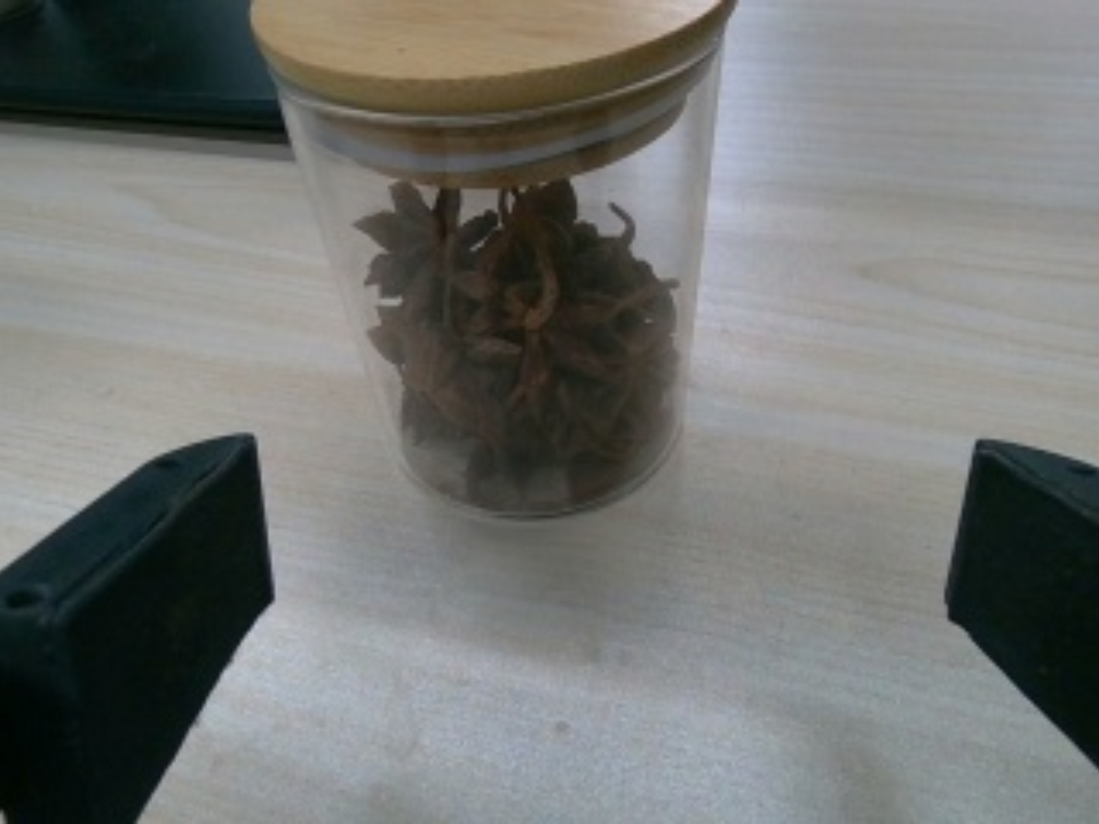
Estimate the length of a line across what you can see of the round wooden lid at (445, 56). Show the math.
Physical size ~ 5.3 cm
Opposite edges: (266, 56), (695, 56)
Size in pixels = 695 - 266 = 429 px
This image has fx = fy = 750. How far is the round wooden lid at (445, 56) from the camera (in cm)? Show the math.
Distance = focal length * physical size / size in pixels = 750 * 5.3 / 429 = 9.3 cm
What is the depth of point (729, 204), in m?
0.213
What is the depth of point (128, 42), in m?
0.314
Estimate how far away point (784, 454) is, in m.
0.151
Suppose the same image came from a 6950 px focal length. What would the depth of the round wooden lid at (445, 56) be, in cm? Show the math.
Distance = focal length * physical size / size in pixels = 6950 * 5.3 / 429 = 85.9 cm
